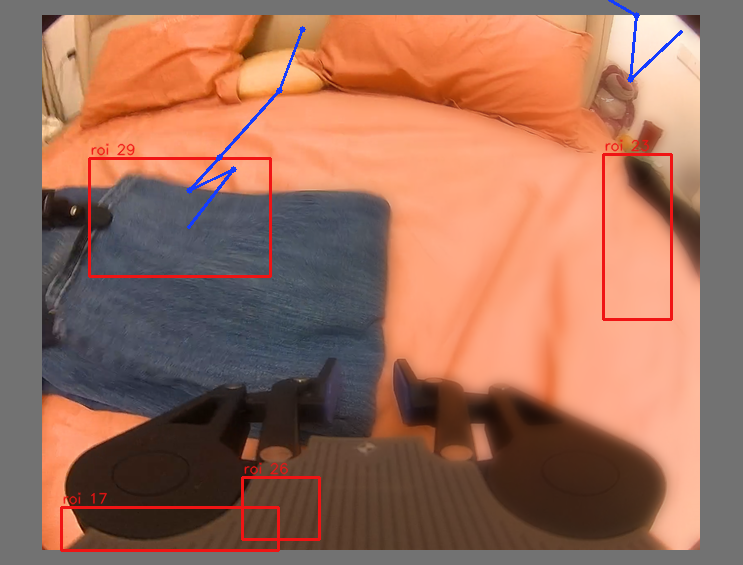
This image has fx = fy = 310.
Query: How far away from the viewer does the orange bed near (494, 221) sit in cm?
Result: 32.1
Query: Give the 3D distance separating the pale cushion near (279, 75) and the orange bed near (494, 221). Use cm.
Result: 54.4
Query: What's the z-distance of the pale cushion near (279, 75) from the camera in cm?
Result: 51.3
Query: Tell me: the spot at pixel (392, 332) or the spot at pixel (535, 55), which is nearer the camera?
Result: spot at pixel (392, 332)
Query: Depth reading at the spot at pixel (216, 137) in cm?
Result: 40.3
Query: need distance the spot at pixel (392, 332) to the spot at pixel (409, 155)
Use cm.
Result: 26.8
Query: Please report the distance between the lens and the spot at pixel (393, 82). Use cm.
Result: 51.6
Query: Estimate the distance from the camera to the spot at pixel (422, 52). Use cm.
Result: 46.3
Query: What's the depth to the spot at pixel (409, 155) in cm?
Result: 38.7
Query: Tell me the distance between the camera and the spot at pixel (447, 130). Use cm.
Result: 44.8
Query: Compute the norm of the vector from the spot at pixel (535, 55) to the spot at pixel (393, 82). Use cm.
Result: 32.9
